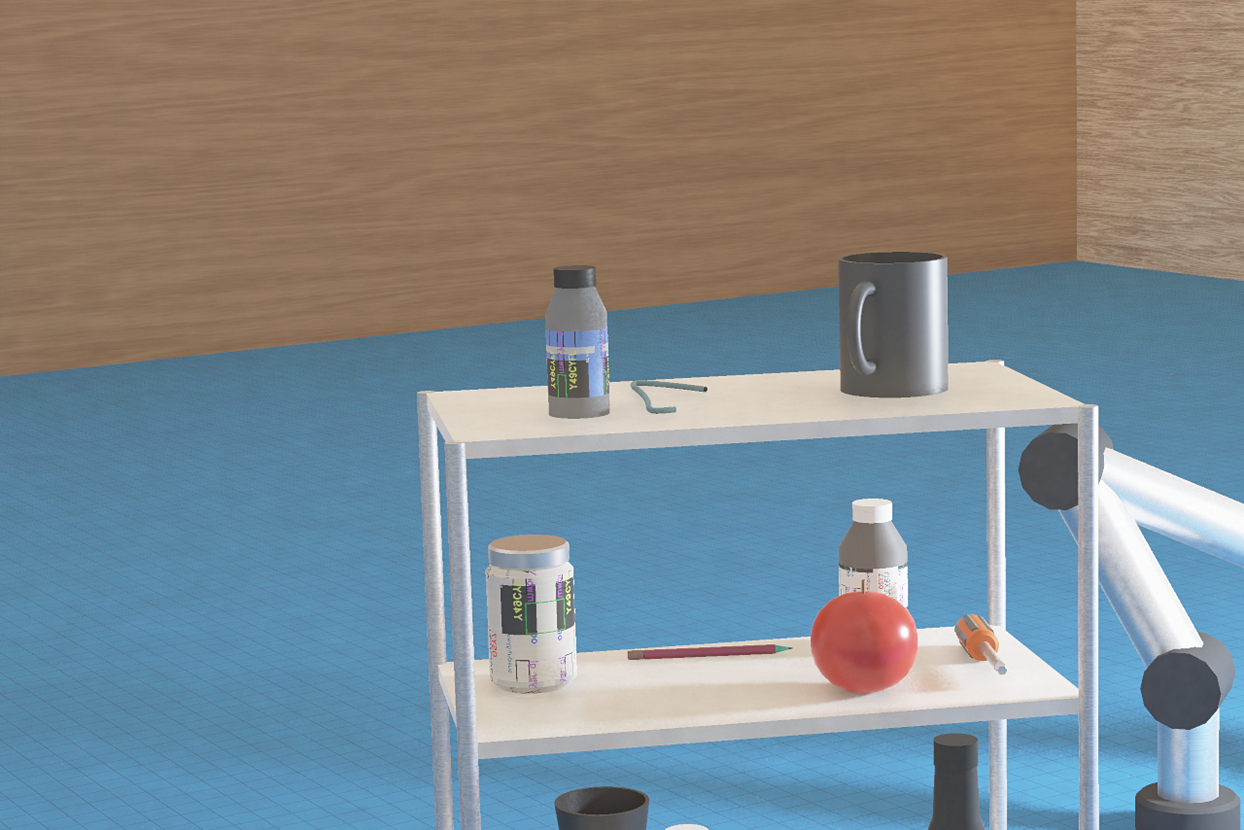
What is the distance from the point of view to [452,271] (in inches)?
222.89

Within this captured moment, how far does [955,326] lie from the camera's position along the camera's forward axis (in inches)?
215.50

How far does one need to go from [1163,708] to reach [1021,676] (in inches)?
12.83

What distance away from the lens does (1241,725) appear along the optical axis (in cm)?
263.0

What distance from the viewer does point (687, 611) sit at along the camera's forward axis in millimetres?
3155

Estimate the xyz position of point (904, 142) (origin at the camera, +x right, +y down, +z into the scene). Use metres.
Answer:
(0.653, -0.630, 6.226)

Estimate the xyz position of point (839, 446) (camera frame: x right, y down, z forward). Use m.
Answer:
(0.337, 0.049, 4.179)

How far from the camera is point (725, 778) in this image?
8.235ft

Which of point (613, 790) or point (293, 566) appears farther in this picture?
point (293, 566)

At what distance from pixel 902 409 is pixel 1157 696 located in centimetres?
50.5

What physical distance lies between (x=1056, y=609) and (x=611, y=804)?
1.038 metres

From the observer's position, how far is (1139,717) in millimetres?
2667

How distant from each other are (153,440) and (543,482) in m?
0.800

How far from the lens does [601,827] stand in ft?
7.030

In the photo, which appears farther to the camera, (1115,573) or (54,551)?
(54,551)

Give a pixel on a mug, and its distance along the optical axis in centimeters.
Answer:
(893,324), 194.8 centimeters

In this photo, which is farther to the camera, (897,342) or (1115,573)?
(1115,573)

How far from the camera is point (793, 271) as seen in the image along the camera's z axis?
611.2cm
